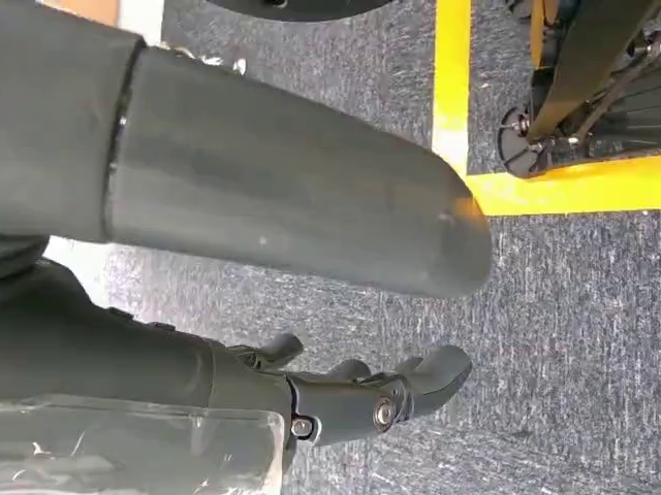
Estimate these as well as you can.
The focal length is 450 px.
In this image, which is closer: the spot at pixel column 194, row 277 or the spot at pixel column 660, row 321?
The spot at pixel column 660, row 321.

Guess how far the spot at pixel column 633, row 355 is from the lens. Roughly is fine.
498 millimeters.

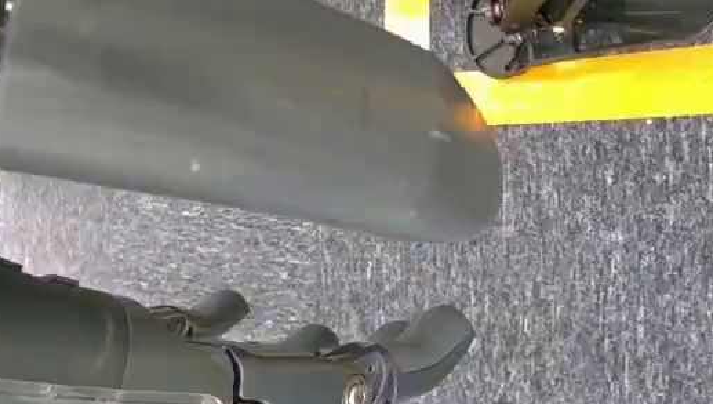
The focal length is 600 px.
In this image, which is closer: the spot at pixel column 206, row 247 or the spot at pixel column 640, row 399?
The spot at pixel column 640, row 399.

Guess how far the spot at pixel column 517, row 385 is from the lens. Roughly is fine.
636 millimeters.

